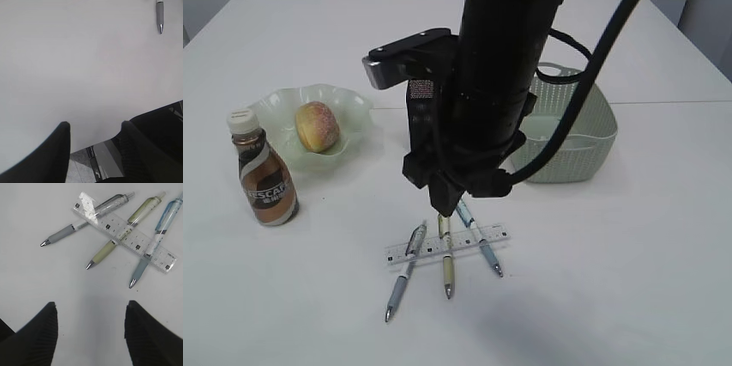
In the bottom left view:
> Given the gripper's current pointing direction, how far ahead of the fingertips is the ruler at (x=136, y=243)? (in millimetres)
152 mm
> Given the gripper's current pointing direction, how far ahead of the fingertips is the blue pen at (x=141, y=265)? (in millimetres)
144 mm
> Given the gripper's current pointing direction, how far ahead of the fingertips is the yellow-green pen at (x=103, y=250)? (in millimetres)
154 mm
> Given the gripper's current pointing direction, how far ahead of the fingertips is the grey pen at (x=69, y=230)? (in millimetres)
164 mm
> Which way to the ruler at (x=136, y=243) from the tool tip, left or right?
Right
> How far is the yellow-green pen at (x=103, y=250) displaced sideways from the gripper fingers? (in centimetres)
Right by 2.2 cm
